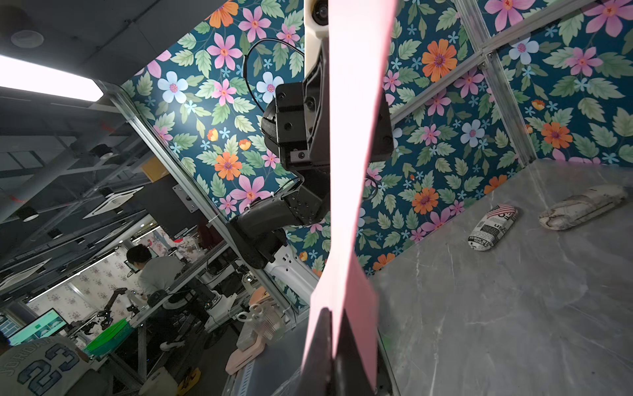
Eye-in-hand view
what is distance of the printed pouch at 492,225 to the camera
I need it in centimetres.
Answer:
60.2 cm
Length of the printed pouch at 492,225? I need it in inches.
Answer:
6.5 in
